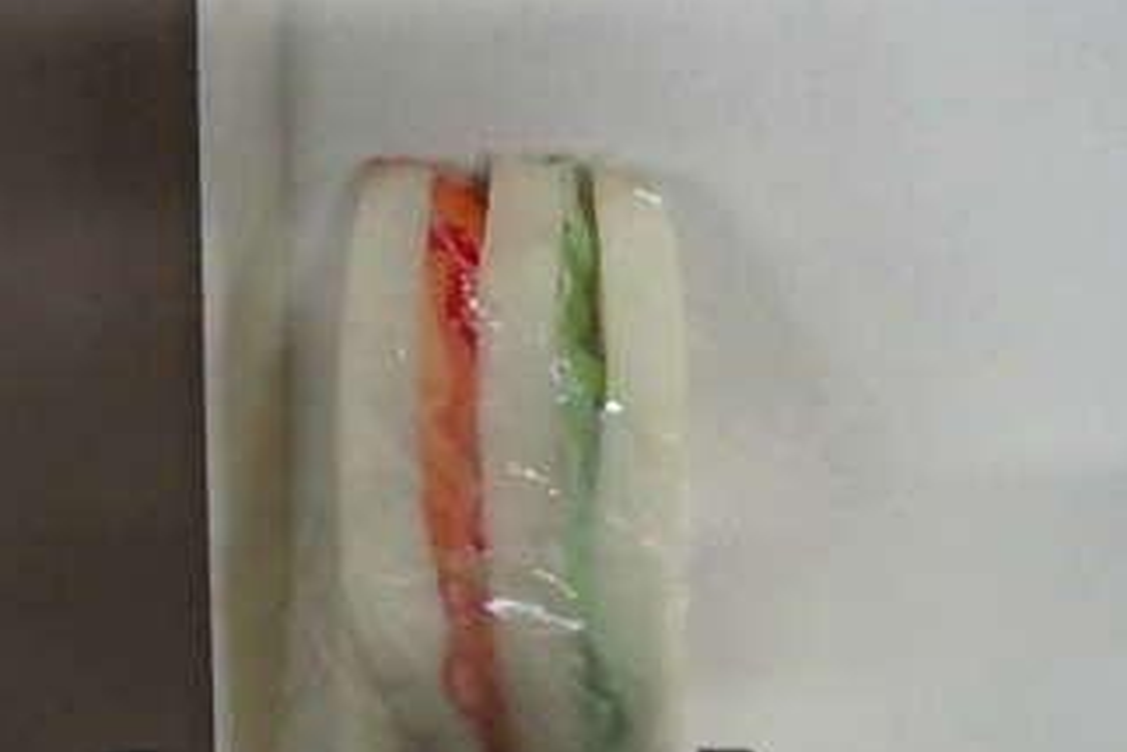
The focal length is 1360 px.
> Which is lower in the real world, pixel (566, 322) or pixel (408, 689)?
pixel (566, 322)
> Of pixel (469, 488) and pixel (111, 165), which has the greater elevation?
pixel (469, 488)
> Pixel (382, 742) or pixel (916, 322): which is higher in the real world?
pixel (382, 742)
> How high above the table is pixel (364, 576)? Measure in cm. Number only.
7.3
